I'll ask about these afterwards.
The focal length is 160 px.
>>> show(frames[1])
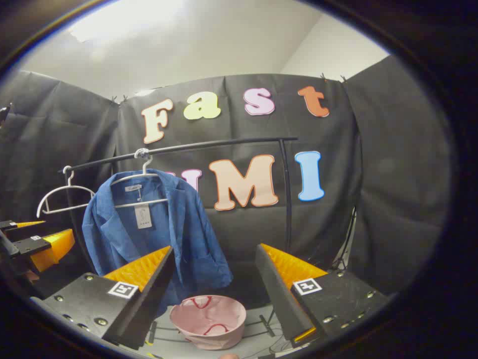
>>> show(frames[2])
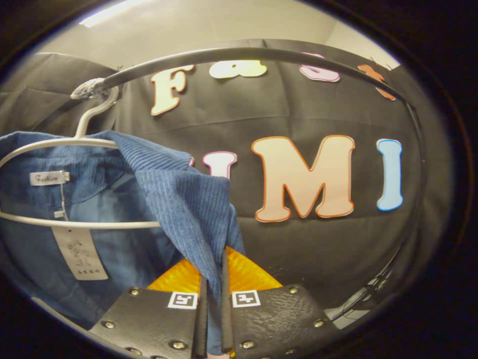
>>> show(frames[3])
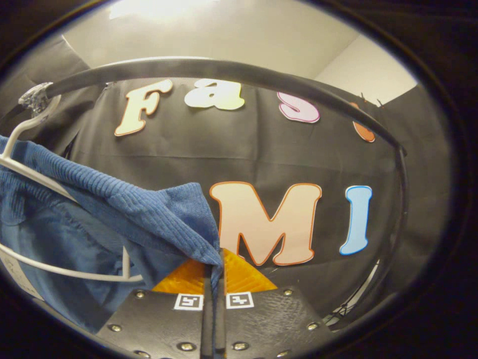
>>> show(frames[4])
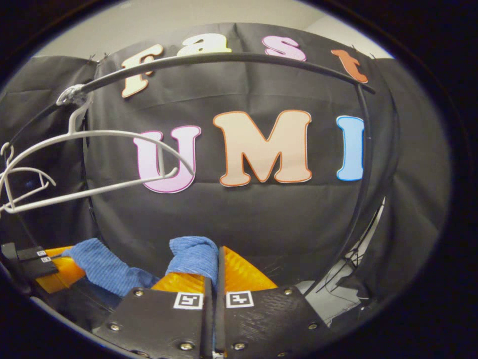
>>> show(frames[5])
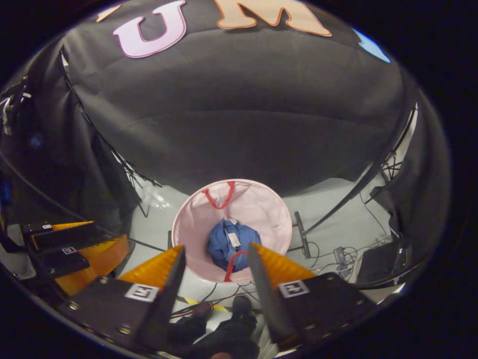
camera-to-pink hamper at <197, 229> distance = 57.1 centimeters
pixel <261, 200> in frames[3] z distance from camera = 45.7 centimeters
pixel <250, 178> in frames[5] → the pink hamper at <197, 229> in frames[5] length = 38.7 centimeters
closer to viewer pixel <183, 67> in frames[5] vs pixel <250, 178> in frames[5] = pixel <183, 67> in frames[5]
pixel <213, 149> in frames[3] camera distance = 51.1 centimeters
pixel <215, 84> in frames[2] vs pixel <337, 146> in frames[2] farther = pixel <215, 84> in frames[2]
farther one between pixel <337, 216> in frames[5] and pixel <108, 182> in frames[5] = pixel <337, 216> in frames[5]
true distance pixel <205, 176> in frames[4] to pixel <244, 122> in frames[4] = 26.9 centimeters
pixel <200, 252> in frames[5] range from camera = 55.1 centimeters
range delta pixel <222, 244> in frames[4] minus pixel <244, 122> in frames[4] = 9.1 centimeters
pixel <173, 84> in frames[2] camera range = 60.2 centimeters
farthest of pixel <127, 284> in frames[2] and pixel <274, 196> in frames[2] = pixel <274, 196> in frames[2]
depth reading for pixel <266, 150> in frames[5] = 62.7 centimeters
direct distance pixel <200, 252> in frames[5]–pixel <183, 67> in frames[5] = 74.7 centimeters
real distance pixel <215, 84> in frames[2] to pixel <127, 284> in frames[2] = 74.4 centimeters
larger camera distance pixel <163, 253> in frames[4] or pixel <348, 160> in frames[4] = pixel <163, 253> in frames[4]
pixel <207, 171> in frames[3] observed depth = 48.8 centimeters
